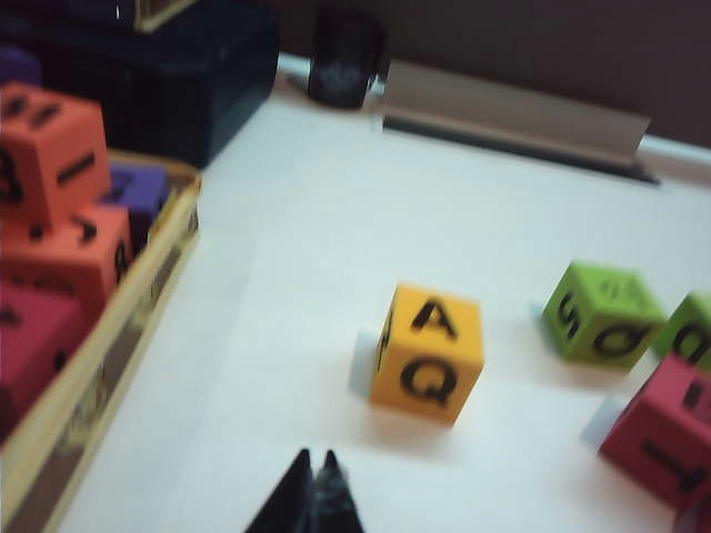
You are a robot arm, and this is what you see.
Asked to hand over the left-hand one of the two as seen in the picture, which would you give, the lime-green cube at 603,315 or the yellow-orange block at 430,347?
(a) the lime-green cube
(b) the yellow-orange block
Answer: (b) the yellow-orange block
If the image were flipped so that left becomes right, which side of the magenta block at 658,439 would the yellow-orange block at 430,347 be on, left or right?
(a) right
(b) left
Answer: (a) right
Should someone behind the camera, looking the same way, grab the magenta block at 658,439 with their right or left hand to avoid reaching across their body?
(a) left
(b) right
Answer: (b) right
If a horizontal line swept down the image from its top edge, which would it touch first, the magenta block at 658,439 or the lime-green cube at 603,315?
(a) the magenta block
(b) the lime-green cube
Answer: (b) the lime-green cube
